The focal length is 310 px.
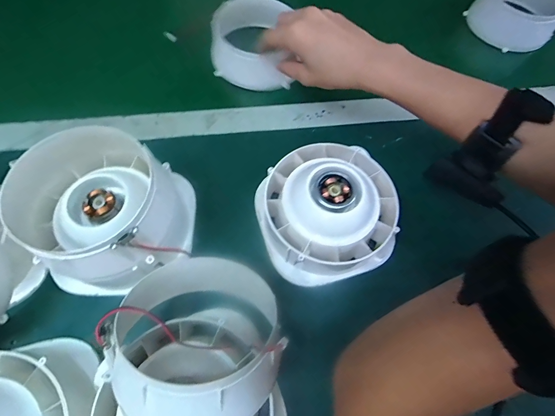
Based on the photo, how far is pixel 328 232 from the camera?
282 mm

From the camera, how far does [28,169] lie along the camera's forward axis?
25.3 centimetres

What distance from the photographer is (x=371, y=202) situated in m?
0.291

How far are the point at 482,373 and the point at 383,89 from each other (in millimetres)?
244

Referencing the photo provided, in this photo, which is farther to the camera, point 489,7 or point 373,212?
point 489,7

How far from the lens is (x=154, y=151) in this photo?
365 mm

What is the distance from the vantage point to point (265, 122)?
0.392 metres

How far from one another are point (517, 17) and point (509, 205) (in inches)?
13.52

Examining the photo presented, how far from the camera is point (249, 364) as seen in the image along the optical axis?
20.9cm

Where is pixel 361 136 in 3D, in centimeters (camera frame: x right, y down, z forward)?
(10.7, -9.1, 39.2)

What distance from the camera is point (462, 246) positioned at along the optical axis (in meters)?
0.339

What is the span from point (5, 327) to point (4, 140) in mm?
222

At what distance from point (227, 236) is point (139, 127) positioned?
174mm

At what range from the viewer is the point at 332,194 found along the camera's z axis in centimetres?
28.4

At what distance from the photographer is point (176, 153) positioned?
37.1 cm

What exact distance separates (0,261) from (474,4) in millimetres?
700

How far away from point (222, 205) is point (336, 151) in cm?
15.0

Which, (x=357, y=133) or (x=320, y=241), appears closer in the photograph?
(x=320, y=241)

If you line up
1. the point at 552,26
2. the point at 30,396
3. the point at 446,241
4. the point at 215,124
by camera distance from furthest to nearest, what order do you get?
the point at 552,26, the point at 215,124, the point at 446,241, the point at 30,396

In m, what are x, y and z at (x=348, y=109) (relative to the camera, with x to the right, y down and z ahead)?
(0.093, -0.130, 0.410)

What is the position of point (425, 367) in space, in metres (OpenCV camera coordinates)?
(0.082, 0.089, 0.173)

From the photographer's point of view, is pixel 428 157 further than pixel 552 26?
No

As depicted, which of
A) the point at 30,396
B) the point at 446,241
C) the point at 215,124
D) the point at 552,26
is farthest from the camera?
the point at 552,26
